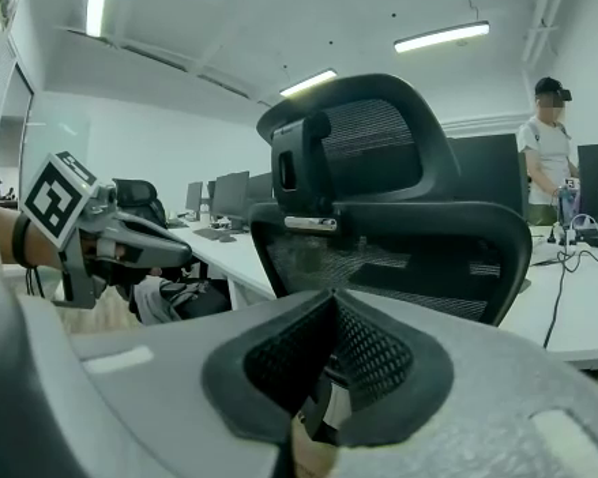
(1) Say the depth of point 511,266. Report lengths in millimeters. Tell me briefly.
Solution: Relative to the camera, point 511,266 sits at a depth of 155 millimeters.
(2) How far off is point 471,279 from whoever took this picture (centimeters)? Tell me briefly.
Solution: Point 471,279 has a depth from the camera of 19.9 centimeters.
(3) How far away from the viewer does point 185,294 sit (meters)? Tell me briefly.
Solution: The depth of point 185,294 is 1.155 meters.
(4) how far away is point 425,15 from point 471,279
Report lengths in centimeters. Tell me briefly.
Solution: Measured point to point, point 471,279 and point 425,15 are 317.5 centimeters apart.
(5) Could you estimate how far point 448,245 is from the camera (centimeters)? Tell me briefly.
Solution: Point 448,245 sits 20.0 centimeters from the camera.
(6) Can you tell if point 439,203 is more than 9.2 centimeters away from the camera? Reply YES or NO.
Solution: YES.
